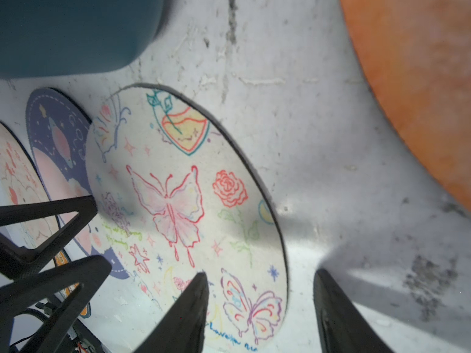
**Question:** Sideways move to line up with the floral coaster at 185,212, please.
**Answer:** The lateral shift required before the jaws line up with the floral coaster at 185,212 is 1.9 inches to the left.

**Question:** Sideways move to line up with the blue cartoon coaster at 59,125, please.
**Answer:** The lateral shift required before the jaws line up with the blue cartoon coaster at 59,125 is 6.9 inches to the left.

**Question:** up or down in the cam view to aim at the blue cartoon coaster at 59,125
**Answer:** To be aimed dead at the blue cartoon coaster at 59,125, I should move in my camera view up.

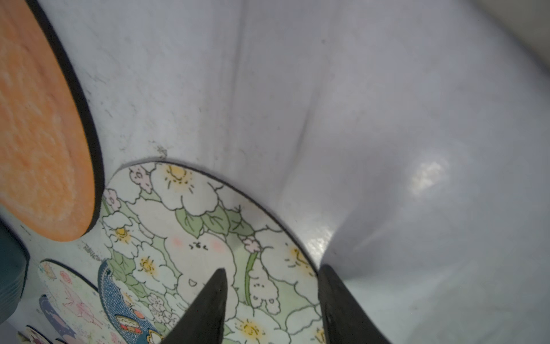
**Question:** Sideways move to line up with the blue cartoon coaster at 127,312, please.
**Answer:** The lateral shift required before the jaws line up with the blue cartoon coaster at 127,312 is 5.6 inches to the left.

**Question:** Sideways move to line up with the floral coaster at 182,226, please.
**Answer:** The lateral shift required before the jaws line up with the floral coaster at 182,226 is 2.0 inches to the left.

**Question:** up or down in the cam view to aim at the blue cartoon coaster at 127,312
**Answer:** To be aimed dead at the blue cartoon coaster at 127,312, I should move in my camera view down.

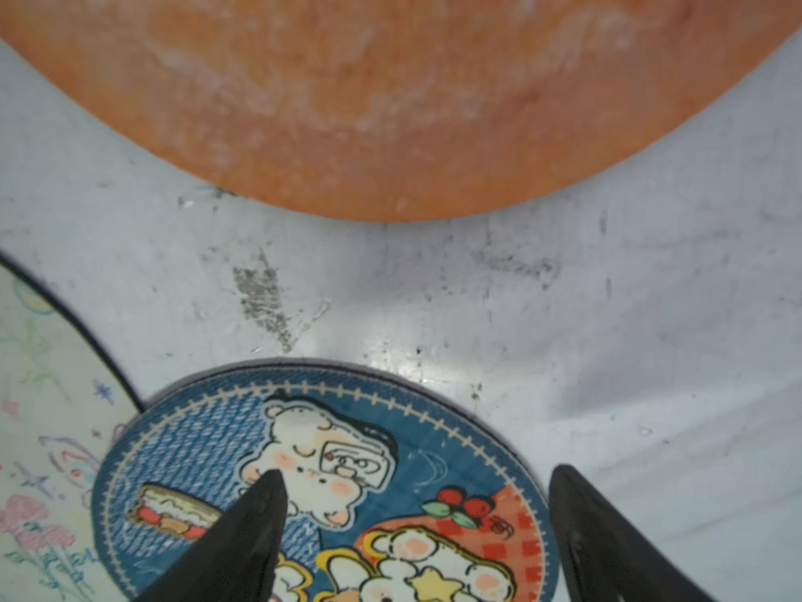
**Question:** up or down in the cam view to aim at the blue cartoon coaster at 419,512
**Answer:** To be aimed dead at the blue cartoon coaster, I should move in my camera view down.

